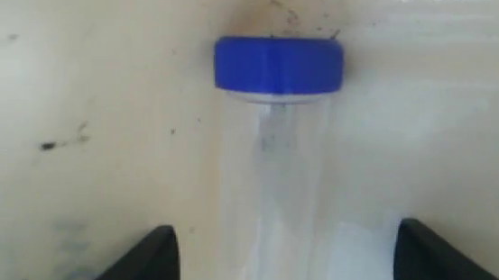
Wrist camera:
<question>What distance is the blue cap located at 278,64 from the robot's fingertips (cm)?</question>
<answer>5.3</answer>
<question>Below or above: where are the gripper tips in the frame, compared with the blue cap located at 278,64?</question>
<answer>below</answer>
